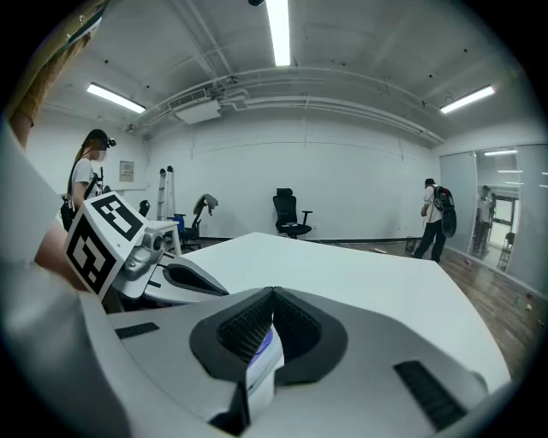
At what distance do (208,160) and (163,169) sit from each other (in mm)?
1284

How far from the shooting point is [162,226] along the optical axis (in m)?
1.010

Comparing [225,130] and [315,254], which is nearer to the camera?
[315,254]

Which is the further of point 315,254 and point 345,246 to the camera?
point 345,246

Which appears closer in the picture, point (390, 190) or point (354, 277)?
point (354, 277)

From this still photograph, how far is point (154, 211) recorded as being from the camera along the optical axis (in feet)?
9.260

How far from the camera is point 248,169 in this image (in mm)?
2482

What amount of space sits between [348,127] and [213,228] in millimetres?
3719

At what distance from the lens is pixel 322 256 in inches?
18.74

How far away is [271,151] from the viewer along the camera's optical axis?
2.373 metres

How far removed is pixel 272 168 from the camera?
96.12 inches

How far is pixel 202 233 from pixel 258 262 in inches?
115.54

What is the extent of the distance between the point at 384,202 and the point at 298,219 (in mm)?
2003

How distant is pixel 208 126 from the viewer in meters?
2.343

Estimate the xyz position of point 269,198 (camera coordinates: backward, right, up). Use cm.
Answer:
(-256.4, -9.4, 50.8)

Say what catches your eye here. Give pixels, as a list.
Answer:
- pack [262,367]

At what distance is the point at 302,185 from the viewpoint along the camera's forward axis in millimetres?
2460

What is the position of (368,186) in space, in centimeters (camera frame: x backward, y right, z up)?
(-232.7, 200.1, 77.2)
